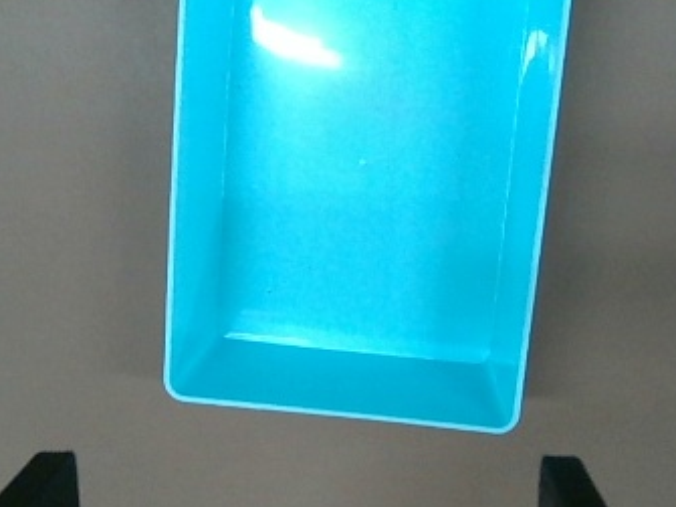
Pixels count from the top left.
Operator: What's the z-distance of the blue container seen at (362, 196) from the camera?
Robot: 60.4 centimetres
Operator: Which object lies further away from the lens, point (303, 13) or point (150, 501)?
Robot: point (150, 501)
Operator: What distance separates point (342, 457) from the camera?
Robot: 65.6 centimetres
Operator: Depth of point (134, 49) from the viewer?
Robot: 59.4 centimetres
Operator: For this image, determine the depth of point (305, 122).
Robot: 59.4 centimetres
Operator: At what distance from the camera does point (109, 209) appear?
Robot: 62.4 centimetres
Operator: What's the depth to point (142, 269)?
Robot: 63.4 centimetres
